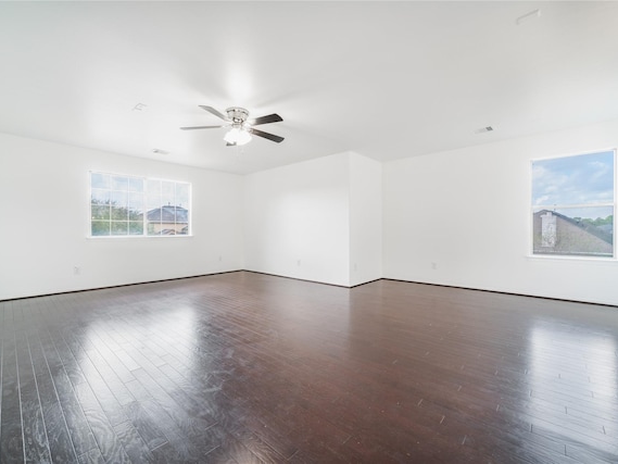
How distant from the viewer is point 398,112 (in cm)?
358

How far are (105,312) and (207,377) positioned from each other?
8.58 ft

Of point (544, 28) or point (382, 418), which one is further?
point (544, 28)

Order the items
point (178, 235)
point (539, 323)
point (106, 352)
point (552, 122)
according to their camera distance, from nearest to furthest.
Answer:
point (106, 352) < point (539, 323) < point (552, 122) < point (178, 235)

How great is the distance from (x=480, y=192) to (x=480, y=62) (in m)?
3.11

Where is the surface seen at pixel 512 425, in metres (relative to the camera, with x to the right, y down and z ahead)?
(1.21, 1.15, 1.60)

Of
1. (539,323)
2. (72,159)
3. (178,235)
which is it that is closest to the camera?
(539,323)

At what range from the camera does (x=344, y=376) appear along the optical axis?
213cm

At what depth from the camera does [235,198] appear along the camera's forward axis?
758 cm

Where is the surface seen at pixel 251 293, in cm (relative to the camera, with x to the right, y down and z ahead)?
(-105, 113, 490)

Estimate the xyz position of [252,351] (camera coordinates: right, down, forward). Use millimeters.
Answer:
(-544, 1150, 2589)

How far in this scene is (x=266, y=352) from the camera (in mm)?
2562

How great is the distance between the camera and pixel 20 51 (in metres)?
2.33

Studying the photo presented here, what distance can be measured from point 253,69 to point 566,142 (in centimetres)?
489

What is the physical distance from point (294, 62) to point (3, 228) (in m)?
5.31

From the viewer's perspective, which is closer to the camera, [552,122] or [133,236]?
[552,122]

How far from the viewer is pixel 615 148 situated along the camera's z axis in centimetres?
390

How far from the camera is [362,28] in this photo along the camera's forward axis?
6.84ft

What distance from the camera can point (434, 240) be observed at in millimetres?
5572

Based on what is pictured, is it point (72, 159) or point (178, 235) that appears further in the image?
point (178, 235)

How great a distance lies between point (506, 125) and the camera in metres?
4.04

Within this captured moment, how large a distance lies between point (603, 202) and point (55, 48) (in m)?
6.90

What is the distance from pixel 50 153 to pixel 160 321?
3857 mm
